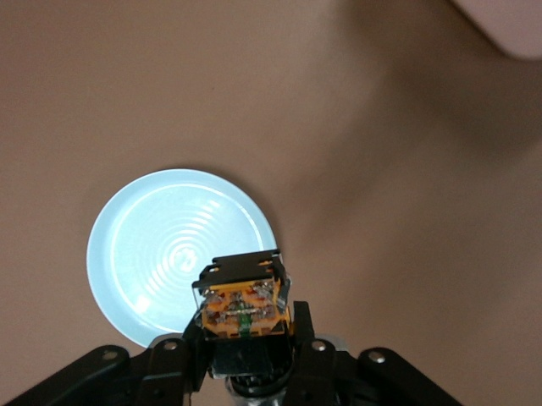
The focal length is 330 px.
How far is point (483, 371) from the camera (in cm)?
35.5
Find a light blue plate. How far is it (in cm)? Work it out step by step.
Pixel: (175, 219)
Edge pixels: (100, 306), (234, 186)
Apparent span = sqrt((234 - 100)^2 + (306 - 186)^2) = 180 px
Real span: about 17.6 cm
Depth = focal length * real span / apparent span = 330 * 17.6 / 180 = 32.3 cm
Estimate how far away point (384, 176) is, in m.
0.333
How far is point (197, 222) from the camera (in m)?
0.324
